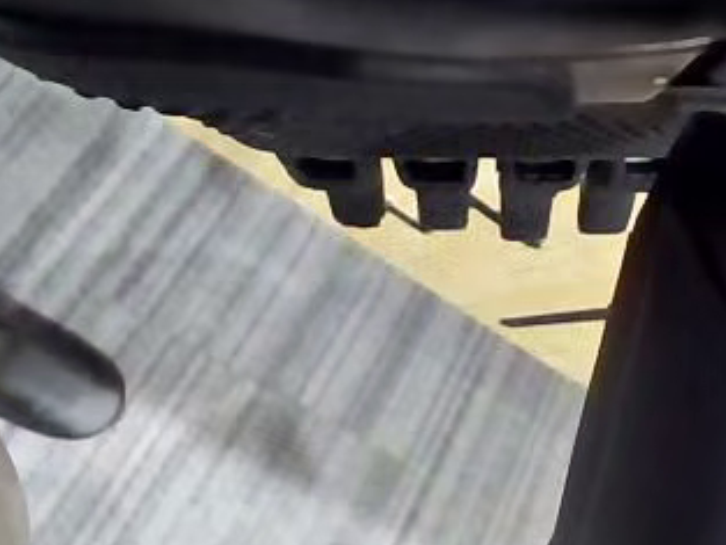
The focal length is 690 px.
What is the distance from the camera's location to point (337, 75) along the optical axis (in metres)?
0.062

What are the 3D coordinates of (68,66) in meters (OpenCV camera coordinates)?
(-0.026, -0.019, 0.069)

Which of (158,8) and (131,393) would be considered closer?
(158,8)

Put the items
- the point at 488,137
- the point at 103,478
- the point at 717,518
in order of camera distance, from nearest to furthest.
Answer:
the point at 717,518
the point at 488,137
the point at 103,478

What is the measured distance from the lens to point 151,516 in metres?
0.604

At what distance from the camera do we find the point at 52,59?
2.68 inches

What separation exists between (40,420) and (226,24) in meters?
0.599

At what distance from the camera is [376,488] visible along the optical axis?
2.193 ft

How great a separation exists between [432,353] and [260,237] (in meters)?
0.202

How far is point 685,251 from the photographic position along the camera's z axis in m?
0.052

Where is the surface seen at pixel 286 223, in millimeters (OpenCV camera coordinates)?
(-68, -45, 669)

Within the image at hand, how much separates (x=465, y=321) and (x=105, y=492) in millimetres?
351

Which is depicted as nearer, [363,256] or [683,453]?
[683,453]

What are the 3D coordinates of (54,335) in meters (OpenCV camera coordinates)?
(-0.237, 0.050, 0.599)

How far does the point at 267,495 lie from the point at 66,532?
15.2 cm

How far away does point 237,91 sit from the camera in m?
0.068

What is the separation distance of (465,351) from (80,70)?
0.664m

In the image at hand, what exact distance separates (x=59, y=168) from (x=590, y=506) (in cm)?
62.1

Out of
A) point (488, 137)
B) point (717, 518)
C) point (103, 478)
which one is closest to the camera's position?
point (717, 518)

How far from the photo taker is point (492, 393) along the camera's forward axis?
71.6 cm

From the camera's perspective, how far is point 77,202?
24.33 inches

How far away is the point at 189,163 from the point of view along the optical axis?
0.647 m

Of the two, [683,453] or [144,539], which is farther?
[144,539]
